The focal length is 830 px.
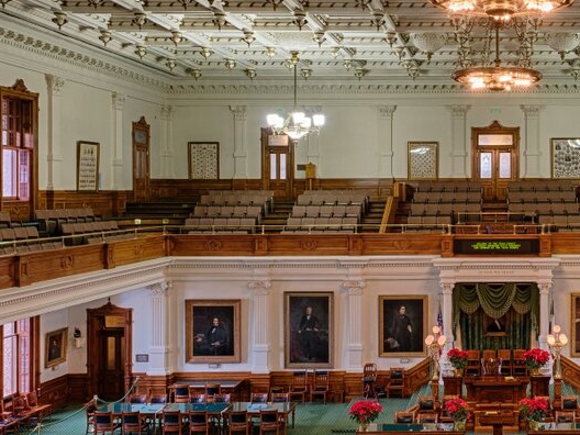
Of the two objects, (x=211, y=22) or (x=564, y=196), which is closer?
(x=211, y=22)

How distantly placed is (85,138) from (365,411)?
11.0 m

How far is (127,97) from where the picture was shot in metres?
23.7

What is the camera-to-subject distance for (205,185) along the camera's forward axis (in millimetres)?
25852

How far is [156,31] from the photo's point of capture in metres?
18.8

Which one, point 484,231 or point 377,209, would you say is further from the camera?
point 377,209

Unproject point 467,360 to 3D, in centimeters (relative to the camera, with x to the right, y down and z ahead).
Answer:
(387, 317, 1794)

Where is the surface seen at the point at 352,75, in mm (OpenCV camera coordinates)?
(1817, -4069, 24126)

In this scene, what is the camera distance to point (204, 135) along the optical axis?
25908 mm

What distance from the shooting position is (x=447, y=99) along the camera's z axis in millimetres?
24073

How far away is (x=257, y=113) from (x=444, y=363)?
10.2 metres

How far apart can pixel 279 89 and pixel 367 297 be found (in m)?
8.15

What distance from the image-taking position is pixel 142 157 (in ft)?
81.5

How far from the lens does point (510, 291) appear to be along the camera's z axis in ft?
61.9

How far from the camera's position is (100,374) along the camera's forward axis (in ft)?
68.1

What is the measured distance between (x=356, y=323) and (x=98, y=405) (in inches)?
229

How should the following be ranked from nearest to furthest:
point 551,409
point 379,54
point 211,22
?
point 551,409 < point 211,22 < point 379,54

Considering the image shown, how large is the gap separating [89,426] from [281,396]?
3.78 metres

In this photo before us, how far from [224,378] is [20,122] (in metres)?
7.08

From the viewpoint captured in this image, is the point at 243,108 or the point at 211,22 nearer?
the point at 211,22

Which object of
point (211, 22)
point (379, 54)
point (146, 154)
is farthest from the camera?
point (146, 154)

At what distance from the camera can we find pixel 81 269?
16.1 meters

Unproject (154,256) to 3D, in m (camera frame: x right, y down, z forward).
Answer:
(-2.83, 0.87, 19.43)
